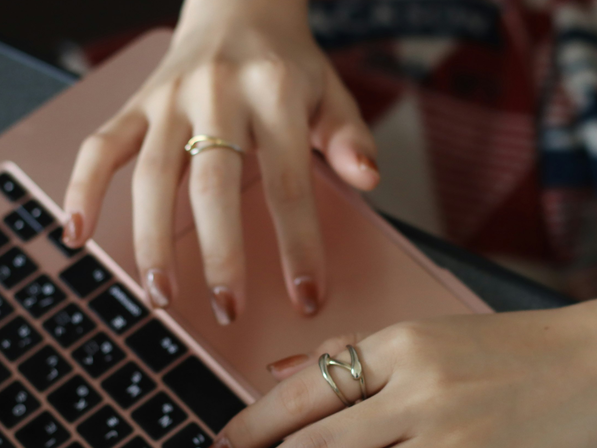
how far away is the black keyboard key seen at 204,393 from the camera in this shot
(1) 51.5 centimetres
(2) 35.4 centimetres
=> 1
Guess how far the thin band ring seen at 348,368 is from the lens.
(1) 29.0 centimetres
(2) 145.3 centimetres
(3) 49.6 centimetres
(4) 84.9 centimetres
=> 3
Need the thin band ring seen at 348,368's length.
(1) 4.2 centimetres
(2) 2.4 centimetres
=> 2
